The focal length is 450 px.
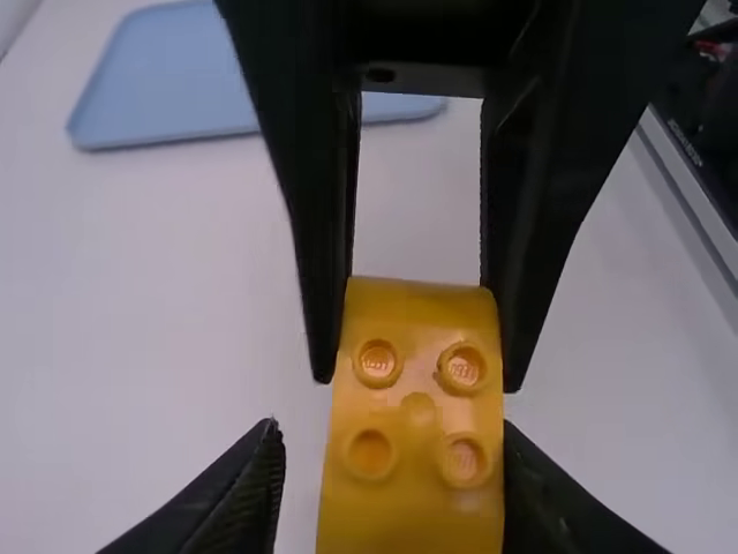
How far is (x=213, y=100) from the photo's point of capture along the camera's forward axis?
1.516 ft

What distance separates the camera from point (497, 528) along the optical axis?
0.076 metres

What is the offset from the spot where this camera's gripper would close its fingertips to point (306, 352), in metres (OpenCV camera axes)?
(-0.050, 0.013, 0.209)

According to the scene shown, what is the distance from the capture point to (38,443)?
0.923 ft

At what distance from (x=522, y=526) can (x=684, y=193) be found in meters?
0.356

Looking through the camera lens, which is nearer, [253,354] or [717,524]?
[717,524]

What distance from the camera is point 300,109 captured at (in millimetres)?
68

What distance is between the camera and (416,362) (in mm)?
85

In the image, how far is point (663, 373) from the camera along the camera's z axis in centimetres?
28.1

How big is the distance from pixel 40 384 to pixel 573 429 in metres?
0.349

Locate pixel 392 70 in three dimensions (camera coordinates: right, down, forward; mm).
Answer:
(3, -52, 110)

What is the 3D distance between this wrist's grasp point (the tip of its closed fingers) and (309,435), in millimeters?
193

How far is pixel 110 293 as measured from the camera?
1.120 feet

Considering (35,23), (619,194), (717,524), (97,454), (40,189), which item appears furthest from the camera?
(35,23)

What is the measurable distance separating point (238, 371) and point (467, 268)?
17.6 cm

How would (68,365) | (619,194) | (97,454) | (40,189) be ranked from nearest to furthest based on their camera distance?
(97,454) < (68,365) < (619,194) < (40,189)

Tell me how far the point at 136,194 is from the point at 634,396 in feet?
1.382

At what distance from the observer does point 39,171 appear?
42.8 cm

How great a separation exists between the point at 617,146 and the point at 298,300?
0.276 meters

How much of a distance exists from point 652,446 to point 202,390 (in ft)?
0.908

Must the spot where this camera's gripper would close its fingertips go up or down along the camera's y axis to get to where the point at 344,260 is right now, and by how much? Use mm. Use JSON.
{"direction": "up", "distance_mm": 38}

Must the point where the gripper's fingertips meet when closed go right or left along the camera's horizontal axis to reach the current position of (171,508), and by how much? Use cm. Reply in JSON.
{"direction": "left", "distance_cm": 2.8}

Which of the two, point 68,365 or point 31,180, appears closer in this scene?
point 68,365

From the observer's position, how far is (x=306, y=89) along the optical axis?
6.6 cm

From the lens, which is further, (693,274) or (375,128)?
(375,128)

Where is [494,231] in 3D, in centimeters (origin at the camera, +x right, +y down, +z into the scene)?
(2.7, -1.2, 10.8)

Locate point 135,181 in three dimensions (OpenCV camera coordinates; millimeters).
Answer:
(-223, -91, 409)
